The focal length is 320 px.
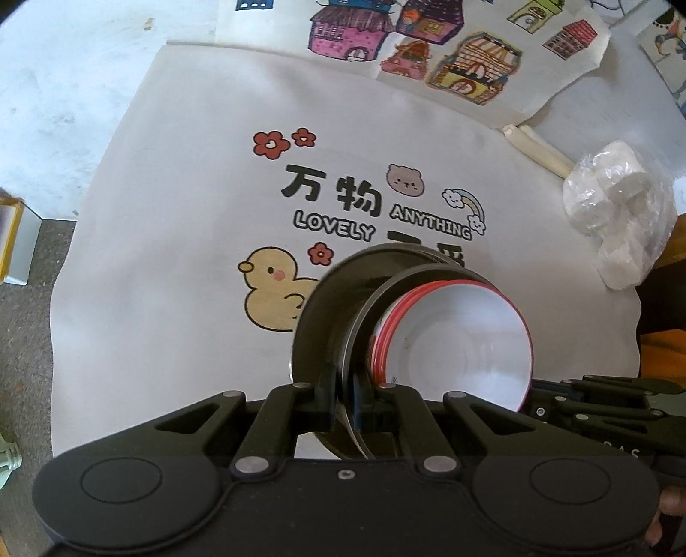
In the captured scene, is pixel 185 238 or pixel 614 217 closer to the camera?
pixel 185 238

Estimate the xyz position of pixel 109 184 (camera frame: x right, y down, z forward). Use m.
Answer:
(-0.197, -0.093, 0.200)

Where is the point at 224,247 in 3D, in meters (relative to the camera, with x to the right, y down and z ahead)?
(-0.091, -0.037, 0.225)

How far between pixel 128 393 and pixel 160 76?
0.294m

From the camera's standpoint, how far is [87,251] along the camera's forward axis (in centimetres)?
18.8

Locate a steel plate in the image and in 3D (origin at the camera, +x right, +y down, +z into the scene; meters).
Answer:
[377, 309], at (0.015, 0.006, 0.154)

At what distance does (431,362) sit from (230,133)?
24.2 cm

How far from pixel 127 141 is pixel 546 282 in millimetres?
462

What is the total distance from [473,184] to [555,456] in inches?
12.49

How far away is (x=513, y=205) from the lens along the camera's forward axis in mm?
330

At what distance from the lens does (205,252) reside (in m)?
0.220

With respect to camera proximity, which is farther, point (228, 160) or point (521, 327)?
point (228, 160)

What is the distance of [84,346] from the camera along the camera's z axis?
17.8cm

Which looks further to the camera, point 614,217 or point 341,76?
point 614,217

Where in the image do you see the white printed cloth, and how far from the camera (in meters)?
(171, 205), 0.216 meters

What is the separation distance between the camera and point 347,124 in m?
0.277

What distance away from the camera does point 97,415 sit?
0.568ft

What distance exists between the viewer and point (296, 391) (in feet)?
0.326

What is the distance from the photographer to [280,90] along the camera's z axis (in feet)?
0.853
